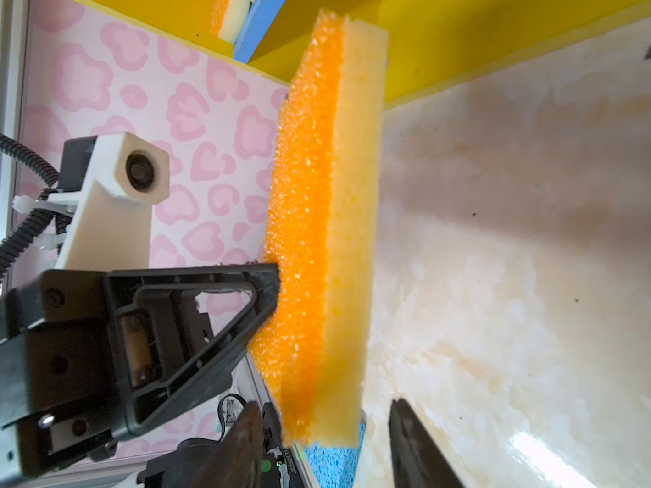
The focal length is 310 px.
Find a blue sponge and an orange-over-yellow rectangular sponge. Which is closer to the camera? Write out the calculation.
Blue sponge: at (333, 463), depth ~ 27.5 cm
Orange-over-yellow rectangular sponge: at (309, 346), depth ~ 9.3 cm
Depths: 9.3 < 27.5
Answer: orange-over-yellow rectangular sponge
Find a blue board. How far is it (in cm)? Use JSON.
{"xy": [266, 8], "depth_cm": 18.6}
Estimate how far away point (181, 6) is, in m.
0.241
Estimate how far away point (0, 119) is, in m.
0.410
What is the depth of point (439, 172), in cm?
23.1
